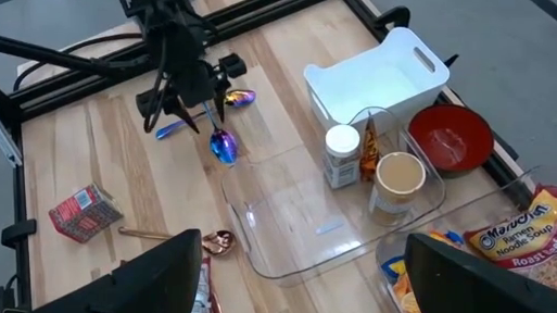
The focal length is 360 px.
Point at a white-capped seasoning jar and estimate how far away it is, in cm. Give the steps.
Pixel: (341, 157)
Edges: (324, 157), (359, 157)
Size in pixels = 359 - 324 = 35 px
Physical size ≈ 4.8 cm
Depth = focal length × physical size / size in pixels = 360 × 4.8 / 35 = 49.4 cm
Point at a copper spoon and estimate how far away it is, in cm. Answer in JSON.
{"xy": [220, 239], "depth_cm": 53.3}
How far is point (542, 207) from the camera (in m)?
0.409
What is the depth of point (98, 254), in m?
0.564
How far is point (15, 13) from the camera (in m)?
2.388
